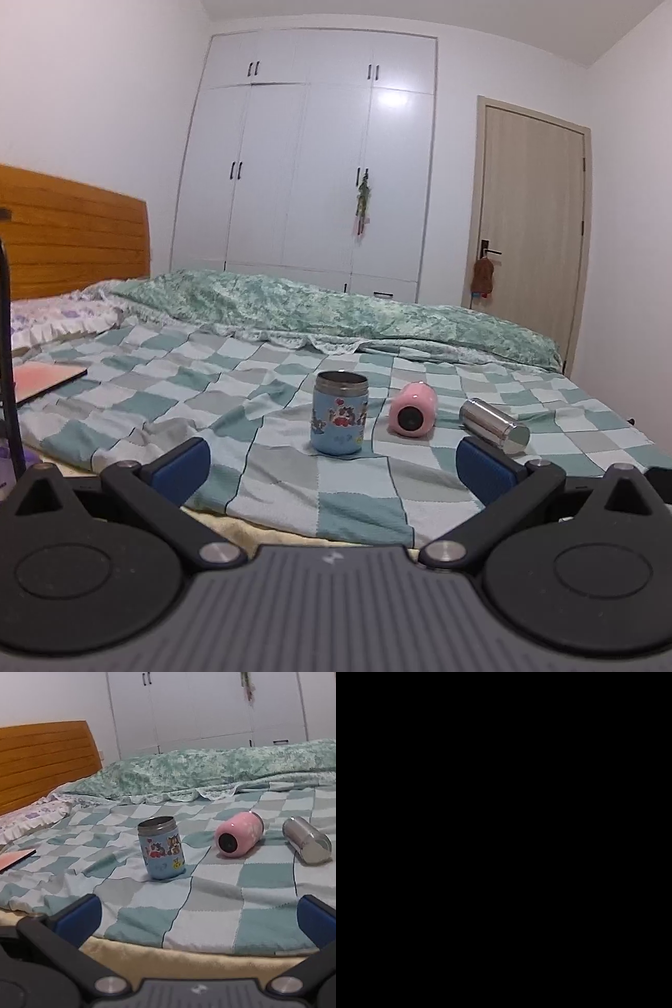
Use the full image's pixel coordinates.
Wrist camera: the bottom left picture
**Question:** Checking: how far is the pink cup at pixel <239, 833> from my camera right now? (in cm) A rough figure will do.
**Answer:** 62 cm.

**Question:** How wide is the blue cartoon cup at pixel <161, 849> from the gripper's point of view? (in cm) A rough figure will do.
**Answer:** Something like 8 cm.

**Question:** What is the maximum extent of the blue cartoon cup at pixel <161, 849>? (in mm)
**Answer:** About 130 mm, I think.

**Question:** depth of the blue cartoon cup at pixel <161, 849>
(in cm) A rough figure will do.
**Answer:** Maybe 57 cm.

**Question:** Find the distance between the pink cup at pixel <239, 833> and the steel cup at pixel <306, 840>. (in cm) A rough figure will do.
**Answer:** It's about 14 cm.

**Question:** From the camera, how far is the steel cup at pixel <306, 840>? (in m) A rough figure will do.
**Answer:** It's about 0.55 m away.

